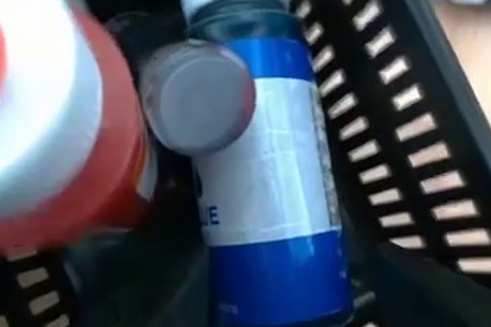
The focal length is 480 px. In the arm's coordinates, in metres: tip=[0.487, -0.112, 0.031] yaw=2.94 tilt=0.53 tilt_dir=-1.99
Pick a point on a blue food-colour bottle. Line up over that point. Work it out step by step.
Blue food-colour bottle: pixel (271, 230)
Spot straight below the gripper: (295, 267)
Offset right in the picture ~ -0.006 m
Offset up in the picture ~ 0.008 m
Picture right, in the arm's axes = (cos(yaw), sin(yaw)) = (cos(2.94), sin(2.94)) = (-0.980, 0.200)
Picture up, in the arm's axes = (-sin(yaw), cos(yaw)) = (-0.200, -0.980)
Move = offset right * picture right + offset up * picture up = -0.006 * (-0.980, 0.200) + 0.008 * (-0.200, -0.980) = (0.004, -0.009) m
Target = tip + move = (0.487, -0.112) + (0.004, -0.009) = (0.491, -0.121) m
Distance to move = sqrt(0.004**2 + (-0.009)**2) = 0.010 m
Lined up before the move (within 0.02 m)? 0.010 < 0.02, so yes
